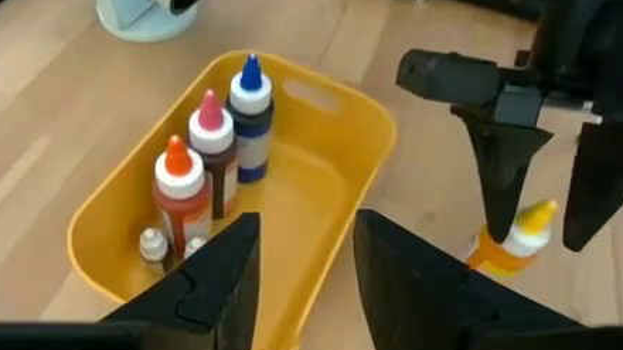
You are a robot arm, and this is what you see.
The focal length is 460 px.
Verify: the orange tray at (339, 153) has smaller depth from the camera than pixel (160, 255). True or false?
False
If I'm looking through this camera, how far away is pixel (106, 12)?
16.5 in
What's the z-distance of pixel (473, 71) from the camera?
8.6 in
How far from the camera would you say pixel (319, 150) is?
15.2 in
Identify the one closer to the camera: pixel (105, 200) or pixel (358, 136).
Pixel (105, 200)
